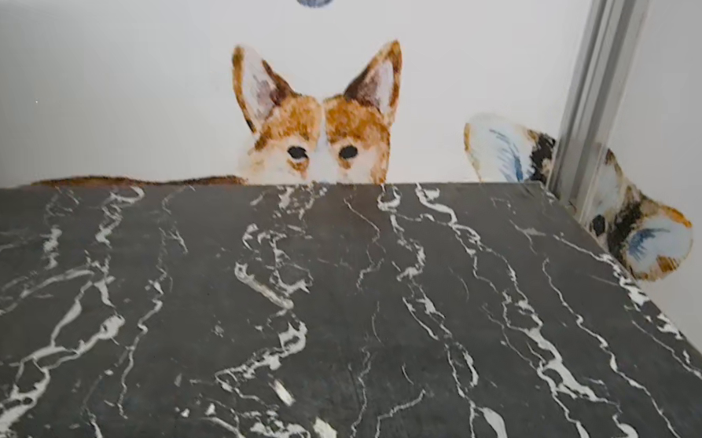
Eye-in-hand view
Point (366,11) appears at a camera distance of 48.1 cm.
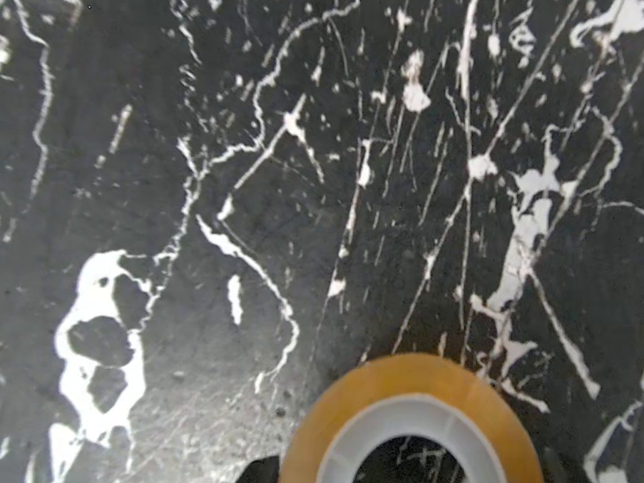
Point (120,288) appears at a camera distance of 13.4 cm.
